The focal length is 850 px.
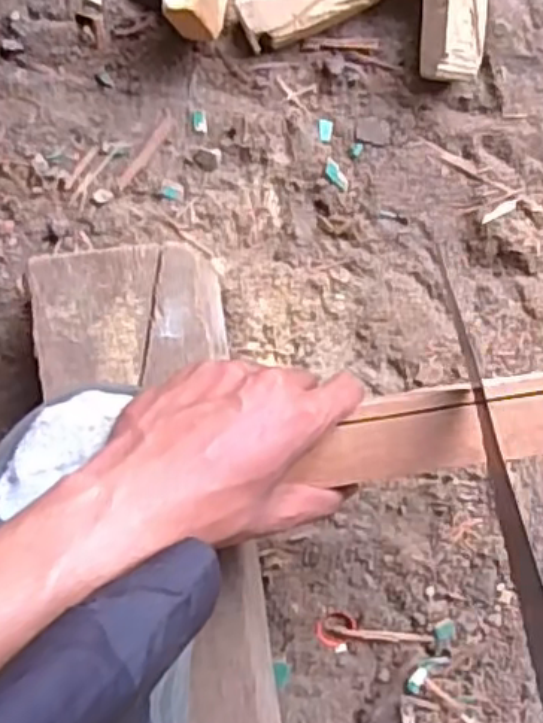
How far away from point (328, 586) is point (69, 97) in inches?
14.78

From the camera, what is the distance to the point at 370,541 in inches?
23.72

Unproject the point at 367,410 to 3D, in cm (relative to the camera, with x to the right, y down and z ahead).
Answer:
(5.1, 2.6, 44.6)

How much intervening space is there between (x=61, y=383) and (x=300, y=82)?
0.819 ft

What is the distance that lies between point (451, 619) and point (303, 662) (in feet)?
0.361

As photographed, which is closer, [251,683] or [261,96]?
[251,683]

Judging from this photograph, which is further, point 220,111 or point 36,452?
point 220,111

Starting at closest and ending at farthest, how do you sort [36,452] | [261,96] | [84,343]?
[36,452] → [84,343] → [261,96]

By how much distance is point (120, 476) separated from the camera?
1.240 feet

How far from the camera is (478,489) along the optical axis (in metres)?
0.601

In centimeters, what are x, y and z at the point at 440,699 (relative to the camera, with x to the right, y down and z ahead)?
(12.1, 24.1, 60.1)

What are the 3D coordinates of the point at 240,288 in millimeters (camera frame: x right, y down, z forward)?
(-20, -50, 585)

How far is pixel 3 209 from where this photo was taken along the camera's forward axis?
57.8cm

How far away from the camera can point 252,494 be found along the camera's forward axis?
0.404 metres

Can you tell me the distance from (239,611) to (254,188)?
0.273 m

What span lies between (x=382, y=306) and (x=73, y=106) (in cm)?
24.4

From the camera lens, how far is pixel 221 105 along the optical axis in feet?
1.872

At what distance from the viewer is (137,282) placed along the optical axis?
50.8cm

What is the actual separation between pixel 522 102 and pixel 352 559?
340 millimetres

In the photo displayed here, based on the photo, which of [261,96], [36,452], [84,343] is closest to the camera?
[36,452]

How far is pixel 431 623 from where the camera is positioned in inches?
23.85

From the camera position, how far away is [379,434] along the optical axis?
0.445 meters

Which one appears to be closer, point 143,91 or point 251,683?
point 251,683
